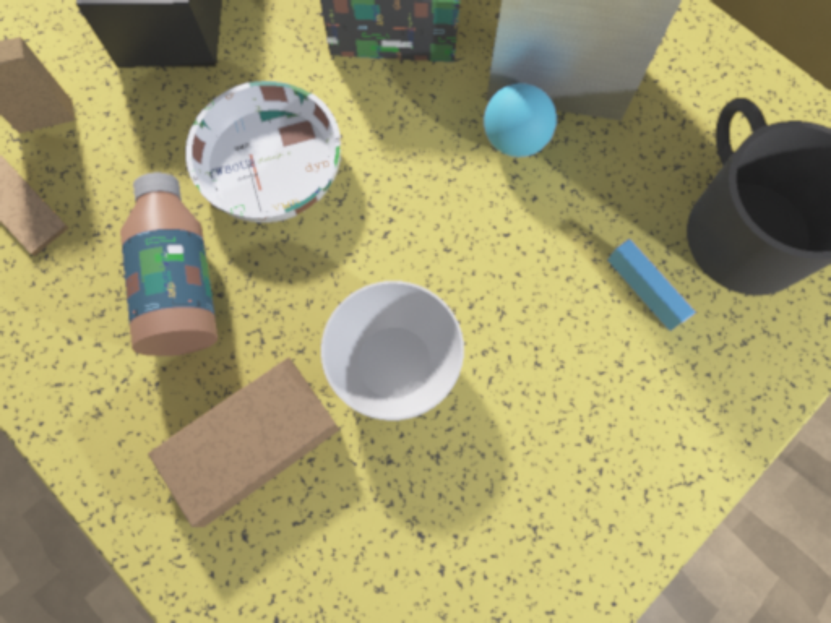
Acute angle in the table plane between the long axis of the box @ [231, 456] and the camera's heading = 54°
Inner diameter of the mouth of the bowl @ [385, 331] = 8.5 cm
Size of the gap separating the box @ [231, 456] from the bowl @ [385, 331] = 1.3 cm
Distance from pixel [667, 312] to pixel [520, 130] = 15.7 cm
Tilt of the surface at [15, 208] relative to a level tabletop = 0°
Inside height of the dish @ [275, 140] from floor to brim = 2.1 cm
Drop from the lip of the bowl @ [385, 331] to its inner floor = 3.9 cm
